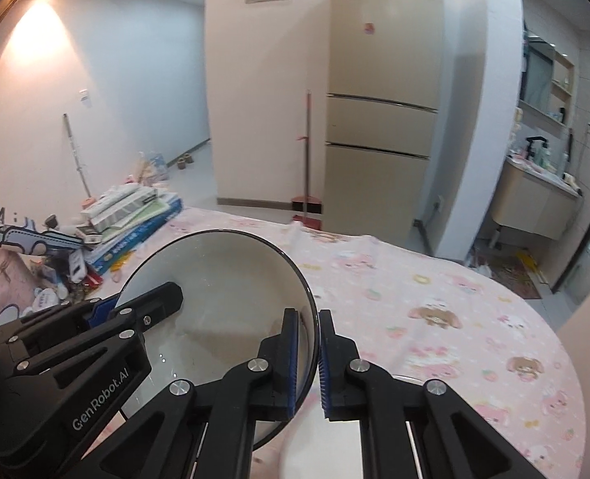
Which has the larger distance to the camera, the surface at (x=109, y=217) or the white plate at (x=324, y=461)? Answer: The surface at (x=109, y=217).
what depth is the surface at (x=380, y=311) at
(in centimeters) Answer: Approx. 36.4 centimeters.
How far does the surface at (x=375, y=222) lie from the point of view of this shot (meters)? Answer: Approx. 1.353 meters.
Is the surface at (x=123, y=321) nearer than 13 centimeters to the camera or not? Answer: Yes.
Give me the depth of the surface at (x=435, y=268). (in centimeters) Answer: Approx. 44.6 centimeters.
